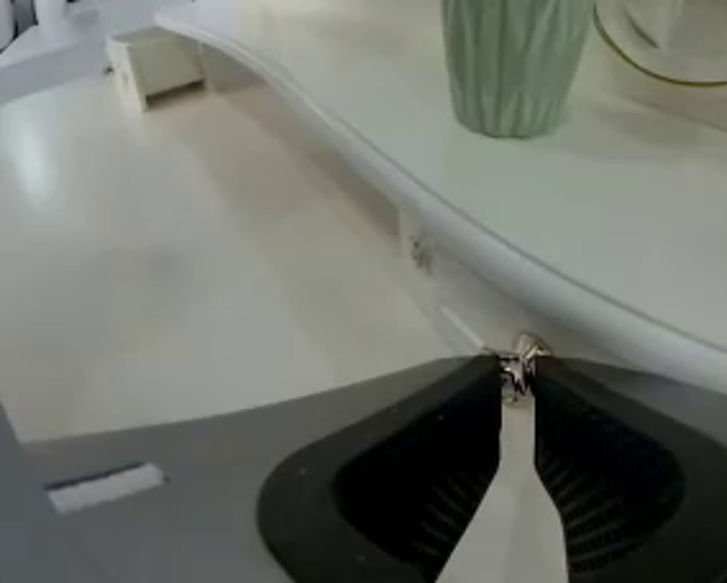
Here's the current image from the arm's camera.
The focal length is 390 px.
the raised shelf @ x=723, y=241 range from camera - 74 mm
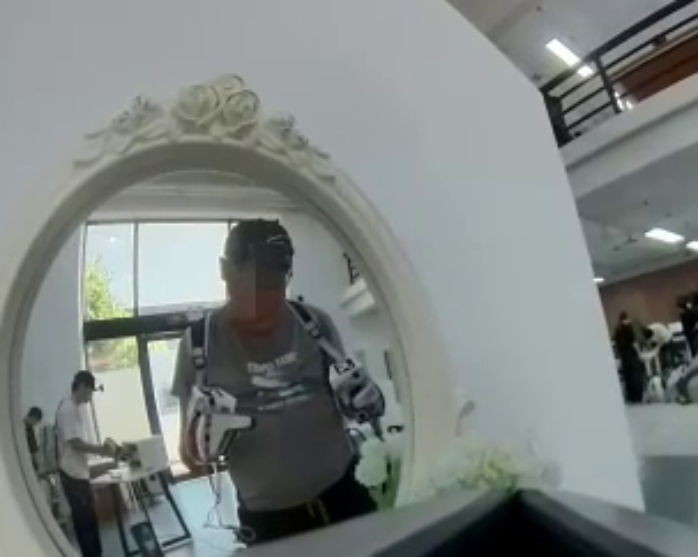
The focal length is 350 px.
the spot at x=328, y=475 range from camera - 413 mm
